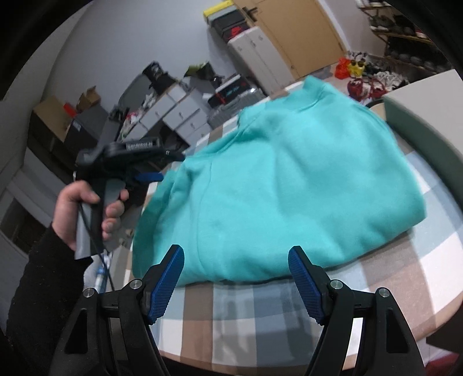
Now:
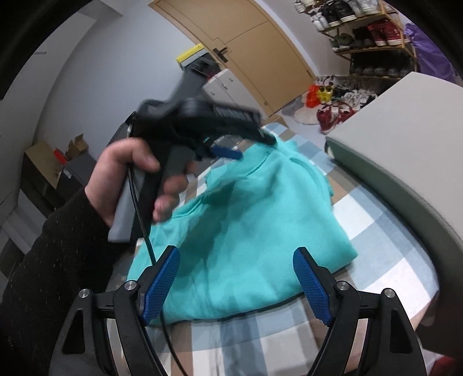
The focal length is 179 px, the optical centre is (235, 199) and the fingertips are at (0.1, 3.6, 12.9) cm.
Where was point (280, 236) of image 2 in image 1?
[349, 186]
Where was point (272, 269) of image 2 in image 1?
[339, 223]
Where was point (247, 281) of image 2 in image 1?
[304, 236]
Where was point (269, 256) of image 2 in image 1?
[334, 208]
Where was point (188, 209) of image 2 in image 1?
[217, 148]
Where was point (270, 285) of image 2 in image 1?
[335, 241]
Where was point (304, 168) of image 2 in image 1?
[372, 116]
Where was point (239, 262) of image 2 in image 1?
[291, 213]
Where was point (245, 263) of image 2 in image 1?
[300, 215]
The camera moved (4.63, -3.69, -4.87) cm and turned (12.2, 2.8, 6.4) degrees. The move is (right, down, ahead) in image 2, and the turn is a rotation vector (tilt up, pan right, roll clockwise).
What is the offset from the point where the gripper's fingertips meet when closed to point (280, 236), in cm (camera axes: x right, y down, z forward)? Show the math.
Match in image 1: (349, 186)
Lens distortion: too large to triangulate
Depth by eye ≈ 19.1 cm
Right of the camera ≈ 5.0 cm
Down from the camera ≈ 4.2 cm
Offset = (right, down, depth) - fingertips = (5.0, 4.2, 19.1) - (0.1, 3.6, 12.9) = (4.9, 0.6, 6.2) cm
Would the fingertips close on that exact spot? no
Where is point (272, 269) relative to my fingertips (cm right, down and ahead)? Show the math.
Match in image 1: (339, 223)
Lens distortion: too large to triangulate
Depth by eye ≈ 17.8 cm
Right of the camera ≈ 3.9 cm
Down from the camera ≈ 7.6 cm
Offset = (right, down, depth) - fingertips = (3.9, 7.6, 17.8) - (0.1, 3.6, 12.9) = (3.8, 4.0, 4.9) cm
Would the fingertips close on that exact spot? no
